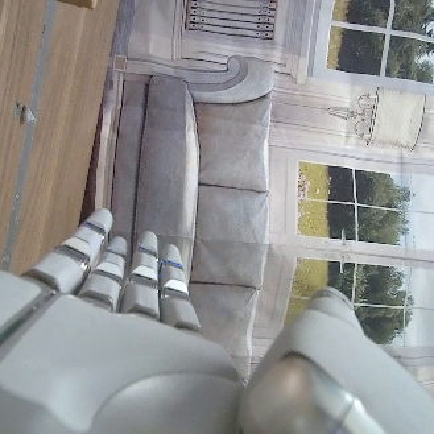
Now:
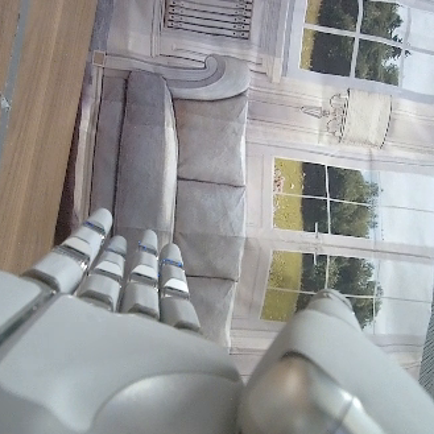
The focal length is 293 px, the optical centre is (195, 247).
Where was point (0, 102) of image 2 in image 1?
[26, 115]
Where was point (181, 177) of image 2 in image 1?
[202, 182]
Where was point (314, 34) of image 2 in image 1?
[342, 32]
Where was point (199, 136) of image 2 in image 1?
[221, 140]
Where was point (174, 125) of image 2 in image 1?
[195, 130]
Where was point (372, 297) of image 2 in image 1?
[403, 307]
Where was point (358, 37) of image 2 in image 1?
[389, 33]
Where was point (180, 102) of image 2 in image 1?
[201, 105]
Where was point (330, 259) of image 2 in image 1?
[358, 267]
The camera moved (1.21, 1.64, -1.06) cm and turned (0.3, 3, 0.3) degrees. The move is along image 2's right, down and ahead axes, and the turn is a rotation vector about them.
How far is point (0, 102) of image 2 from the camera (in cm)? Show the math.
Match in image 1: (26, 115)
Lens distortion: small, but non-square pixels can throw off triangulation
Depth ≈ 31.5 cm
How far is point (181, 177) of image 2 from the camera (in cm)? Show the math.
Match in image 1: (202, 182)
Lens distortion: small, but non-square pixels can throw off triangulation
Depth ≈ 59.3 cm
